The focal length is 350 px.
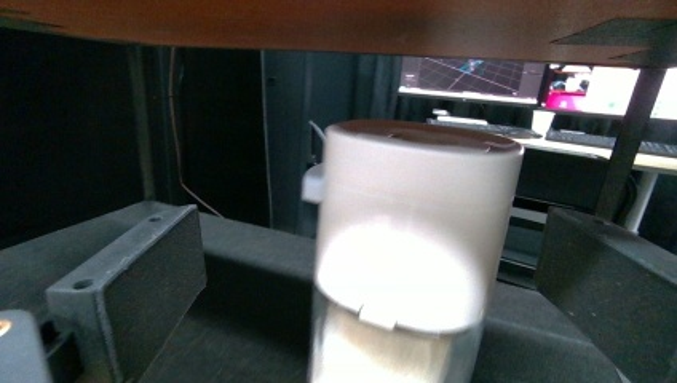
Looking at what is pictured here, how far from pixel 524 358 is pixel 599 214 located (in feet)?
0.730

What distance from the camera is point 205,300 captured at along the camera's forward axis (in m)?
0.461

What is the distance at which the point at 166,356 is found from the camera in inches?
14.50

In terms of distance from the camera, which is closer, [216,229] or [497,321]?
[497,321]

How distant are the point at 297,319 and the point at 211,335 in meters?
0.103

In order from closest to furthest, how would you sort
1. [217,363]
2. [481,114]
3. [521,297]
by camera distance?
1. [217,363]
2. [521,297]
3. [481,114]

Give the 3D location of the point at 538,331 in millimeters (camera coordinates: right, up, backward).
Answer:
(260, -181, -446)

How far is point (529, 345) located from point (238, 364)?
34.3cm

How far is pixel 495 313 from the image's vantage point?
0.475 metres

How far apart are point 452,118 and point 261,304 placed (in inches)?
46.65

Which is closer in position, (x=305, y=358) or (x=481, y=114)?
(x=305, y=358)

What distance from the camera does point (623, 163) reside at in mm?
252

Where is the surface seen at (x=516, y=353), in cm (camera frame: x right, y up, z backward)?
(21.1, -19.2, -40.7)

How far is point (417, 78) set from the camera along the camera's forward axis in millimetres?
1390

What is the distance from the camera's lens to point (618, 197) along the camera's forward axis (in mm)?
257

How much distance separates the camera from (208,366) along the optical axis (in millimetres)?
360

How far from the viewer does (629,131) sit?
25.0cm
